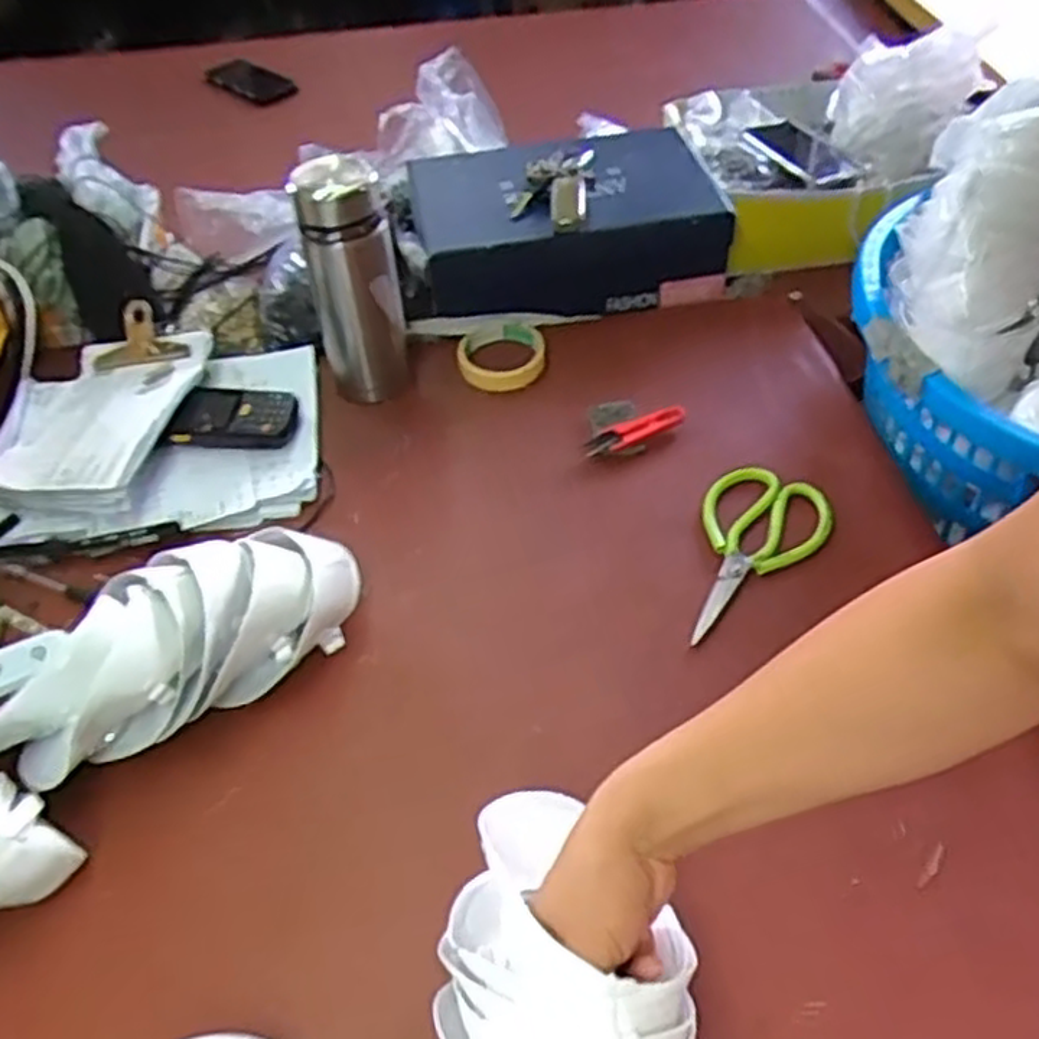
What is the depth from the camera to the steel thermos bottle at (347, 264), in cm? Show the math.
Edges: (326, 155), (384, 401)
Real span across the view: about 24.4 cm
Apparent span = sqrt((384 - 326)^2 + (401 - 155)^2) = 253 px
Focal length: about 950 px
Distance from the camera = focal length * real span / apparent span = 950 * 24.4 / 253 = 91.6 cm
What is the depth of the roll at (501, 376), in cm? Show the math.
Edges: (456, 358), (546, 358)
Real span across the view: about 9.4 cm
Apparent span = 546 - 456 = 90 px
Distance from the camera = focal length * real span / apparent span = 950 * 9.4 / 90 = 99.2 cm
